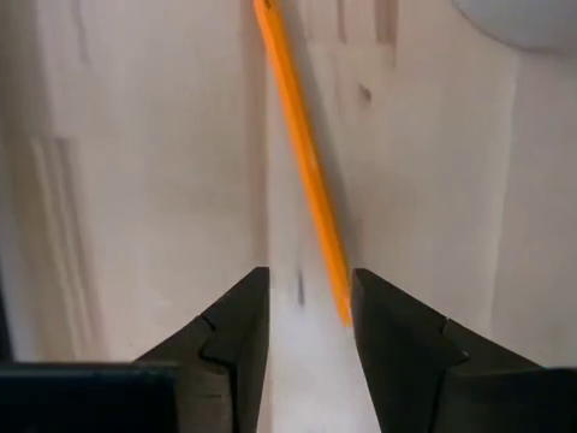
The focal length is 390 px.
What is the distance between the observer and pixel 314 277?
14.0 cm

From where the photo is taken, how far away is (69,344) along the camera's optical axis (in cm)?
13.8

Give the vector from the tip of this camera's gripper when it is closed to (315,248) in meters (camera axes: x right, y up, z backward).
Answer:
(0.001, 0.009, -0.028)

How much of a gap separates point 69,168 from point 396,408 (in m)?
0.116

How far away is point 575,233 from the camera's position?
0.477 feet

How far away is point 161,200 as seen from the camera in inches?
5.10

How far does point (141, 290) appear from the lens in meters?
0.136

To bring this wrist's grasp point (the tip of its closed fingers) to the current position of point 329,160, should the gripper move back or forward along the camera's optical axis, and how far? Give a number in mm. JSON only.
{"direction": "forward", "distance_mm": 23}

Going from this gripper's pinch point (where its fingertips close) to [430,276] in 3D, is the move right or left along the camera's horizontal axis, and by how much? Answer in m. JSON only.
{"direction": "right", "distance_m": 0.044}

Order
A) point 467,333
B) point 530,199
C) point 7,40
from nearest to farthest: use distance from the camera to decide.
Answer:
point 467,333, point 7,40, point 530,199

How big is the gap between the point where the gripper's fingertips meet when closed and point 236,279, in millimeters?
39

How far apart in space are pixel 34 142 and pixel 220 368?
0.105m

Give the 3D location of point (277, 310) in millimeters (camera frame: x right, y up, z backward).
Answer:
(-4, -34, -142)

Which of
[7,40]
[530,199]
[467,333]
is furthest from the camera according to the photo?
[530,199]

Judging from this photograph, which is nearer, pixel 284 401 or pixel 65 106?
pixel 65 106

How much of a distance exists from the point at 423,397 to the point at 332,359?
85mm

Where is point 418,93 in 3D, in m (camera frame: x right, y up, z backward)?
(0.043, 0.041, -0.130)

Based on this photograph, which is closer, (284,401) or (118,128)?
(118,128)

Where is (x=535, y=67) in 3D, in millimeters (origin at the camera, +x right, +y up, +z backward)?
(83, 50, -132)

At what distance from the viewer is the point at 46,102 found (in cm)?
11.8

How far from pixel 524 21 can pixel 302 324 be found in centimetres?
12.4

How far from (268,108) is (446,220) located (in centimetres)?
7.4

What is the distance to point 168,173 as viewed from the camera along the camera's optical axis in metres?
0.127

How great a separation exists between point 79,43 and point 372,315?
114mm

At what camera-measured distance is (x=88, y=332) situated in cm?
13.7

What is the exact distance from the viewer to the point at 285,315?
14.3 cm
